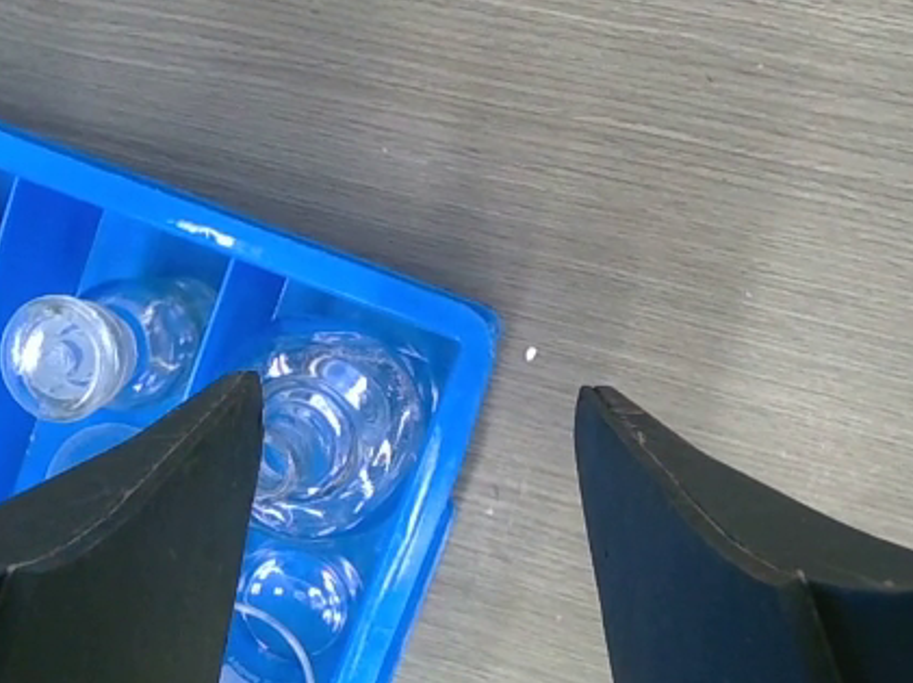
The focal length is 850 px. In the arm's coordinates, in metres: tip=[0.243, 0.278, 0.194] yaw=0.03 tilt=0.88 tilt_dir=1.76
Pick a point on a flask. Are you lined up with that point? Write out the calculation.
Flask: pixel (337, 404)
Going straight down, the gripper lands at: (484, 366)
Offset right in the image ~ -0.049 m
Offset up in the image ~ -0.015 m
Image right, in the arm's axes = (cos(yaw), sin(yaw)) = (cos(0.03), sin(0.03)) = (1.000, 0.030)
Image up, in the arm's axes = (-sin(yaw), cos(yaw)) = (-0.030, 1.000)
Move = offset right * image right + offset up * image up = -0.049 * (1.000, 0.030) + (-0.015) * (-0.030, 1.000) = (-0.049, -0.016) m
New position = tip + move = (0.243, 0.278) + (-0.049, -0.016) = (0.194, 0.262) m
Length of the move = sqrt((-0.049)**2 + (-0.016)**2) = 0.052 m
Lined up (within 0.02 m)? 0.052 >= 0.02, so no
